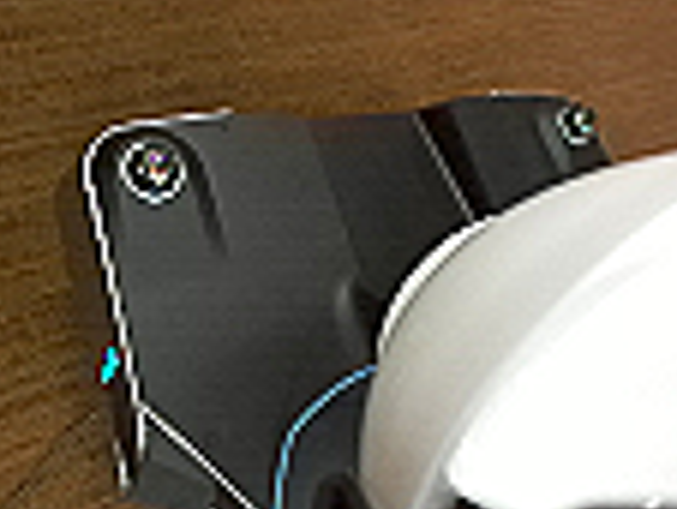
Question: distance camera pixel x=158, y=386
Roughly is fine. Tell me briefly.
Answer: Approximately 41 cm.

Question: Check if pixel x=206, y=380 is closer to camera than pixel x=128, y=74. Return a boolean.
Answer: True

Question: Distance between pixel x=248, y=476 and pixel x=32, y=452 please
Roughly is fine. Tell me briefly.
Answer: Close to 39 cm.

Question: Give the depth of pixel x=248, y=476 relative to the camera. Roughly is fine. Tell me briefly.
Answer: Looks like 41 cm.

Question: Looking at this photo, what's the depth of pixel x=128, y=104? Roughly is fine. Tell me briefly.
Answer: Looks like 78 cm.

